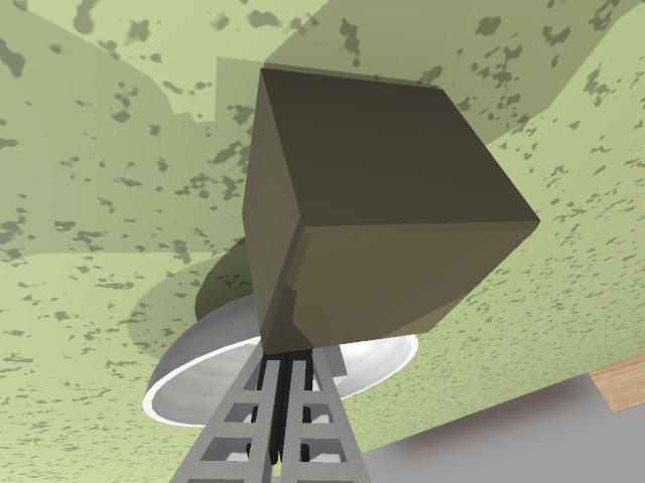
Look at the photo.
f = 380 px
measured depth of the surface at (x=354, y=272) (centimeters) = 7
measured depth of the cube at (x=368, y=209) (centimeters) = 6
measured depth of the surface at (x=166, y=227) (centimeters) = 11
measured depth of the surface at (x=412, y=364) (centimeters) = 31
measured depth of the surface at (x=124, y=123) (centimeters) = 8
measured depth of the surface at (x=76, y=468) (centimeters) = 32
